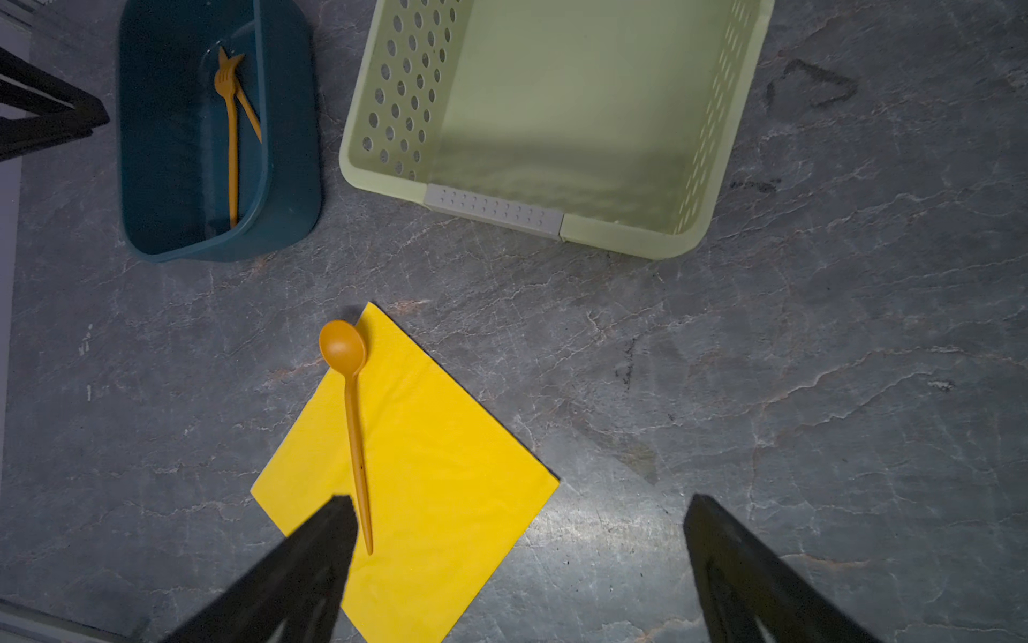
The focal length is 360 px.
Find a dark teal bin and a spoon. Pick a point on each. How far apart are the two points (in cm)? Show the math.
Dark teal bin: pixel (173, 117), depth: about 34.6 cm
Spoon: pixel (344, 349), depth: about 29.1 cm
Offset in the image plane: about 27.9 cm
Depth offset = 34.6 - 29.1 = 5.5 cm
Distance = sqrt(offset in the image plane^2 + depth offset^2) = sqrt(27.9^2 + 5.5^2) = 28.4 cm
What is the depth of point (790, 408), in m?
0.22
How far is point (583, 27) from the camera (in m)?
0.26
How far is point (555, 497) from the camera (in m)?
0.25
